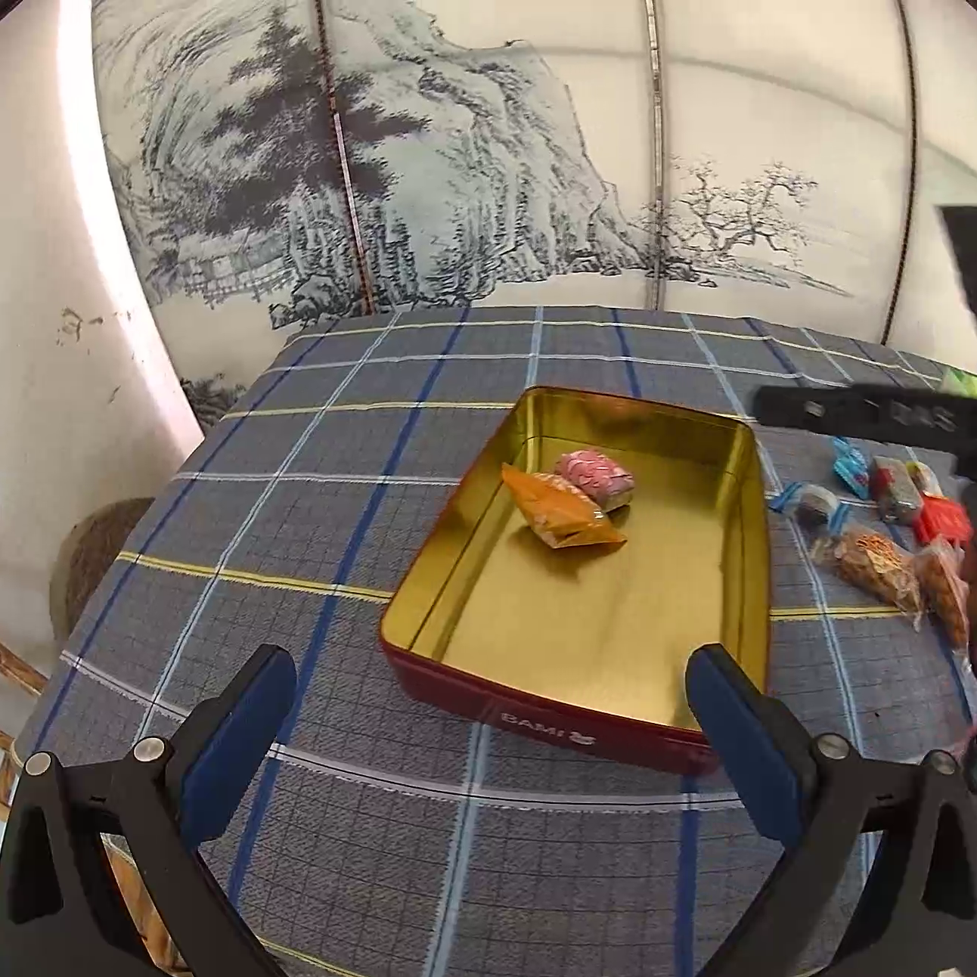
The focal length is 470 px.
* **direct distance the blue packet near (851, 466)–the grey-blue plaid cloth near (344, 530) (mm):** 412
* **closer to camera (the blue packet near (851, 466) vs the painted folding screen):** blue packet
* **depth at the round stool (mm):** 672
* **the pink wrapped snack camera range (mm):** 303
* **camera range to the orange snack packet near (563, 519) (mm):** 272
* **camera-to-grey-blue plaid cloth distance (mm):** 326
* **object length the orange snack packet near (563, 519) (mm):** 72
